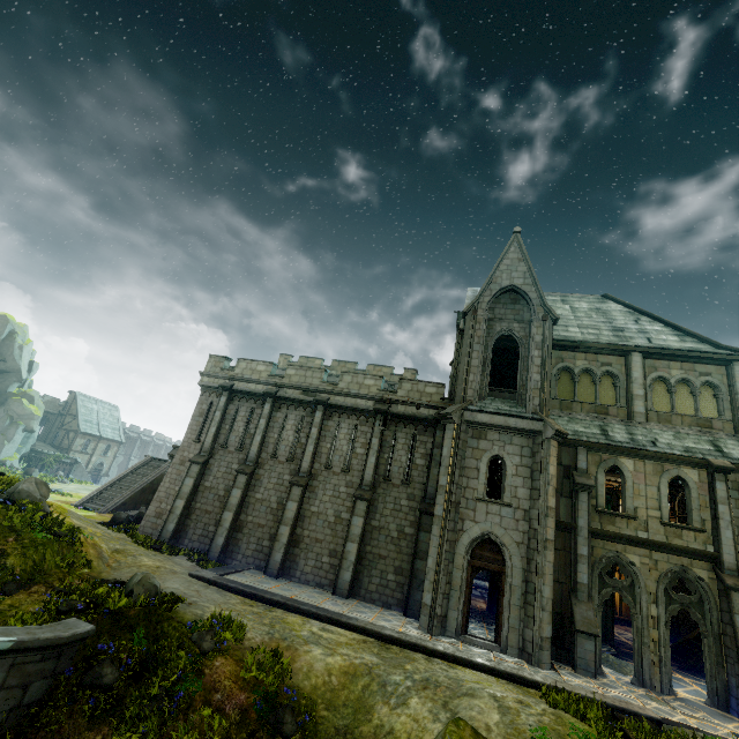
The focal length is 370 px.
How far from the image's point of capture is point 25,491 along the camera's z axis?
40.0ft

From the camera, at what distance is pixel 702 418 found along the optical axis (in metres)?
17.0

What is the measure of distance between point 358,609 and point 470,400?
393 inches

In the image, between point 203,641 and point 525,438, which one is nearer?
point 203,641

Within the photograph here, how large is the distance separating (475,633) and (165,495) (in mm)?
17033

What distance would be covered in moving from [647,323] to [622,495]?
1089 centimetres

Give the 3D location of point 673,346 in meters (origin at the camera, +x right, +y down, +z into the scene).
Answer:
(15.12, -1.12, 18.36)

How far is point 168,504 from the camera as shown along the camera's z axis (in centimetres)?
2034

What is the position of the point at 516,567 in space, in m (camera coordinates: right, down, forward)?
(5.70, 7.67, 14.30)

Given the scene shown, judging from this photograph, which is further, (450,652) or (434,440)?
(434,440)

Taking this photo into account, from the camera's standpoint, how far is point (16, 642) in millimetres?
7121

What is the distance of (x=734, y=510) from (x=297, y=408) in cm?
1986

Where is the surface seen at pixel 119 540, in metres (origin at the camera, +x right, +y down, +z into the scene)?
(-10.99, 7.54, 16.25)

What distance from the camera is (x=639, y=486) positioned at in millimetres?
15328

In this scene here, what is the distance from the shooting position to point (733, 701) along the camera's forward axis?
12242mm

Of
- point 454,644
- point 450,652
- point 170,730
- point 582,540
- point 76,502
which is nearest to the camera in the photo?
point 170,730

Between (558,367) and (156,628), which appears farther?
(558,367)

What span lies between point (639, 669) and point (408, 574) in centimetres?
877

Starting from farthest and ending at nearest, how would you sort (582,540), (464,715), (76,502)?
(76,502) > (582,540) > (464,715)

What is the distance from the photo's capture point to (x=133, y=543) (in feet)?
55.6

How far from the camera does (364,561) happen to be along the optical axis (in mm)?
17234

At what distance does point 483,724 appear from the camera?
8.23 m

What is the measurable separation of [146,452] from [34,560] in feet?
251
